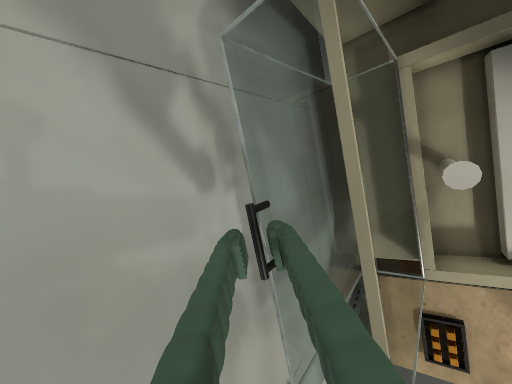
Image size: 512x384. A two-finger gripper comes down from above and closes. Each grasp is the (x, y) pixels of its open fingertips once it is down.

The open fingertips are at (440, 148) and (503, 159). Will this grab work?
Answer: No

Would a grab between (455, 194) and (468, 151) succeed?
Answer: Yes

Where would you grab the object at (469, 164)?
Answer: [[439, 186], [479, 158]]

